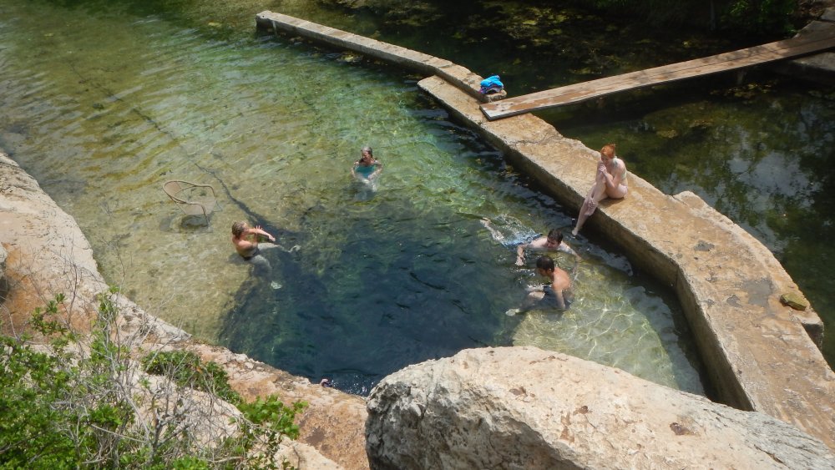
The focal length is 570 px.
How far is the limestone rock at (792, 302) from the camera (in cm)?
575.0
